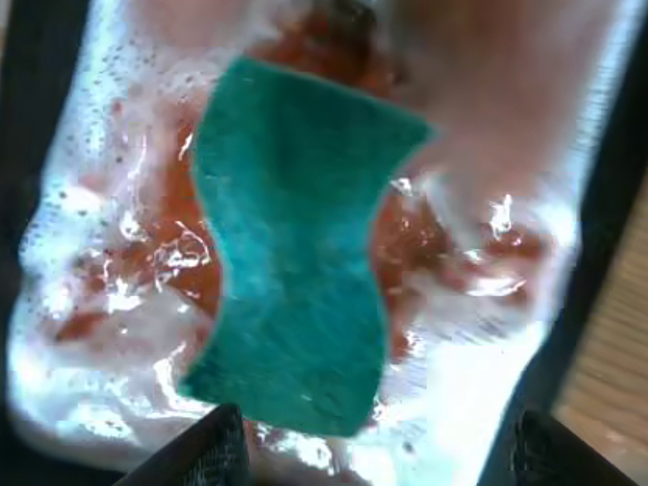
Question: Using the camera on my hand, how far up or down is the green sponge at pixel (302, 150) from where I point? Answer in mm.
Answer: 33 up

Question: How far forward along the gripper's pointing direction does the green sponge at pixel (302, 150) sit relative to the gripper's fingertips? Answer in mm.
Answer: 80

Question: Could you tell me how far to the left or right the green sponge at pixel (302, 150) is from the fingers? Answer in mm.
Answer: 23 left

